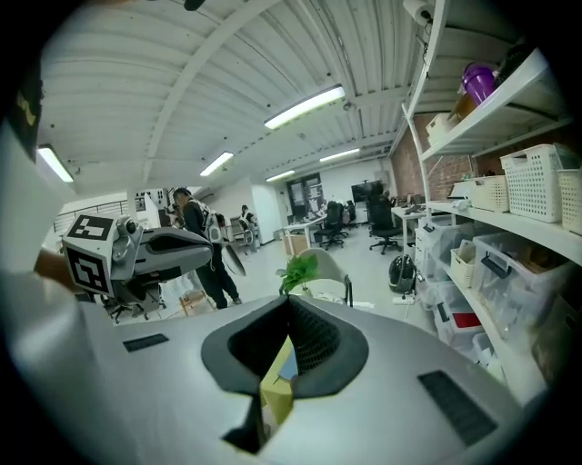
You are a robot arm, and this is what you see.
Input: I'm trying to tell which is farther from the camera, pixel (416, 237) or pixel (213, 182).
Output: pixel (213, 182)
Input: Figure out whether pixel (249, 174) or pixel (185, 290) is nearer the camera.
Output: pixel (185, 290)
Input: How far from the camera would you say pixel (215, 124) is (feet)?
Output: 6.1 ft
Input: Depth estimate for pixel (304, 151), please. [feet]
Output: 13.1 ft
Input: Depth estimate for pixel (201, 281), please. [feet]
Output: 4.5 ft
